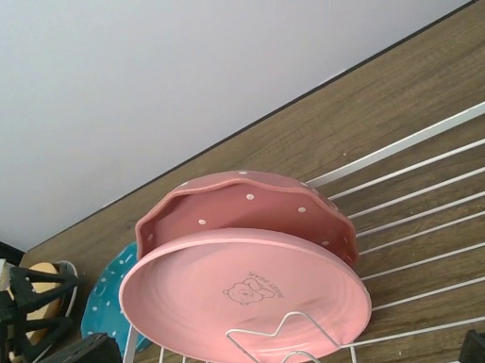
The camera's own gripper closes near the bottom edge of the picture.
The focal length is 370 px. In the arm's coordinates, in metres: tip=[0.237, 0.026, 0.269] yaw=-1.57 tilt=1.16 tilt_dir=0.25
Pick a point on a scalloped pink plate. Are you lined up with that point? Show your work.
Scalloped pink plate: pixel (246, 199)
Where the gripper would land, going straight down: below the picture
Error right in the picture: about -0.088 m
Error up in the picture: about 0.157 m
Picture right, in the arm's axes = (cos(yaw), sin(yaw)) = (cos(-1.57), sin(-1.57)) = (0.001, -1.000)
Picture up, in the arm's axes = (-sin(yaw), cos(yaw)) = (1.000, 0.001)
Move = error right * picture right + error up * picture up = -0.088 * (0.001, -1.000) + 0.157 * (1.000, 0.001) = (0.157, 0.088) m
Goal = tip + move = (0.237, 0.026) + (0.157, 0.088) = (0.394, 0.114) m
Length of the move = sqrt(0.157^2 + 0.088^2) = 0.180 m
Lined up (within 0.02 m)? 0.180 >= 0.02, so no
